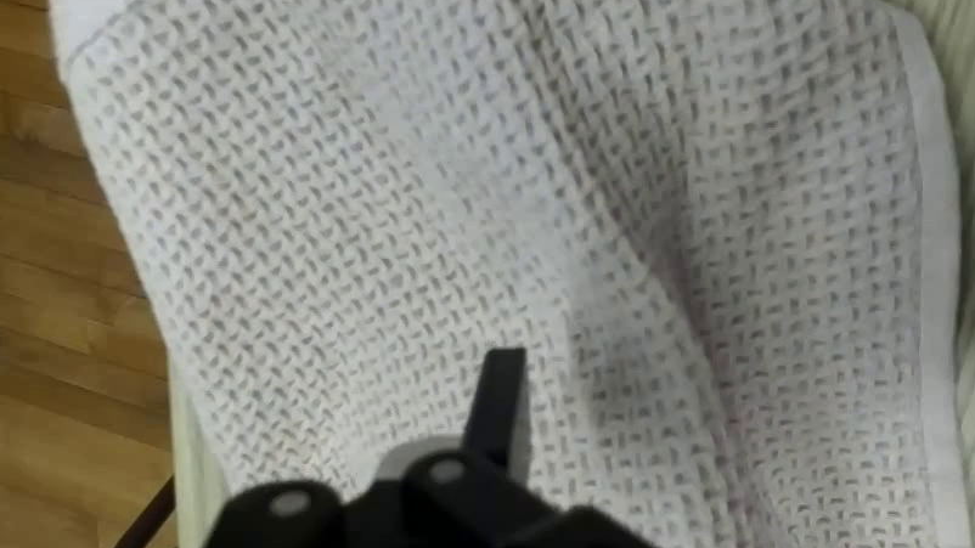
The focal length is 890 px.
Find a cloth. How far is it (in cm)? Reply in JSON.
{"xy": [503, 97], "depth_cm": 15.1}
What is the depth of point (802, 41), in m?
0.148
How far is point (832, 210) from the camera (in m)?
0.162
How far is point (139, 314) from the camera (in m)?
1.207
